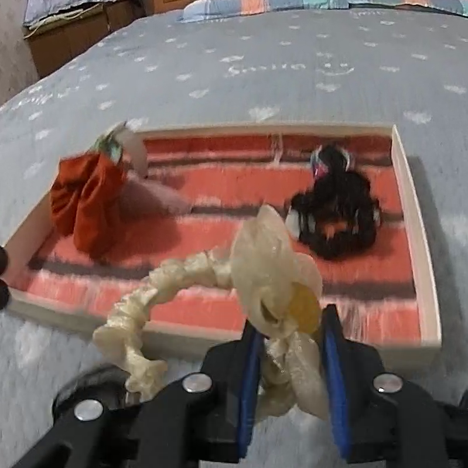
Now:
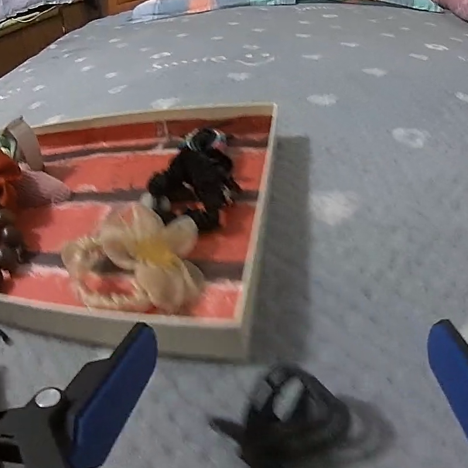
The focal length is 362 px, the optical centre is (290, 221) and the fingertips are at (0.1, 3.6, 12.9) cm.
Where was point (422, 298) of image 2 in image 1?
out of view
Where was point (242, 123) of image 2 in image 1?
[358, 142]
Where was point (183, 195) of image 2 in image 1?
[325, 214]
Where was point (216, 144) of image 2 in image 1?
[350, 164]
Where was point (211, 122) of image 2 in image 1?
[328, 139]
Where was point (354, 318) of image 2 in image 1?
out of view
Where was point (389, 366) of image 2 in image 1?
out of view
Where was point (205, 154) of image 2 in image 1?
[348, 175]
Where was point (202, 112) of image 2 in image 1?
[320, 128]
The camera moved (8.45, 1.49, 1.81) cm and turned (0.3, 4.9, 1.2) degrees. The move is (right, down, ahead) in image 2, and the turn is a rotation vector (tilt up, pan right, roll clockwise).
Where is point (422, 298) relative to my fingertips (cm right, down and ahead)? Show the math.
Same point in image 1: out of view, so can't triangulate
Depth by eye ≈ 19.5 cm
Right of the camera ≈ 7.6 cm
Down from the camera ≈ 4.4 cm
Offset = (right, down, depth) − fingertips = (7.6, 4.4, 19.5) − (0.1, 3.6, 12.9) = (7.5, 0.8, 6.6) cm
Between the fingers? no
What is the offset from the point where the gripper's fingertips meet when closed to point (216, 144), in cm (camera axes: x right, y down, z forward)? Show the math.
Same point in image 1: (350, 164)
Lens distortion: small
Corrected for the turn = (350, 164) rotated by (-0.3, -4.9, -1.2) degrees = (317, 166)
Parallax in x = 317 − 216 = 101 px
Pixels from centre = 317 − 290 = 27 px
Depth = (focal length × move right − pixels from centre × move ahead) / parallax = (362 × 8.45 − 27 × 1.81) / 101 = (3058.9 − 48.87) / 101 = 3010.03 / 101 = 29.8 cm
Right of the camera ≈ -6.3 cm
Down from the camera ≈ -6.5 cm
Offset = (right, down, depth) − fingertips = (-6.3, -6.5, 29.8) − (0.1, 3.6, 12.9) = (-6.4, -10.1, 16.9) cm
Between the fingers? no
